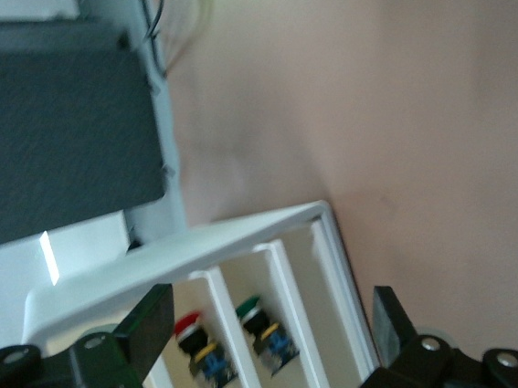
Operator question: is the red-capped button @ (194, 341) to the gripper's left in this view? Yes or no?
Yes.
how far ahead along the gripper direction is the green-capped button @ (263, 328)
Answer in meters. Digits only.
0.202
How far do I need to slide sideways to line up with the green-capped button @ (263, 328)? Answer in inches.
left 0.9
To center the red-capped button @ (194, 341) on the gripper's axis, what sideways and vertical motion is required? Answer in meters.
left 0.088 and down 0.118
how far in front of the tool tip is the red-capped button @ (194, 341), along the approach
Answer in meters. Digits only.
0.168
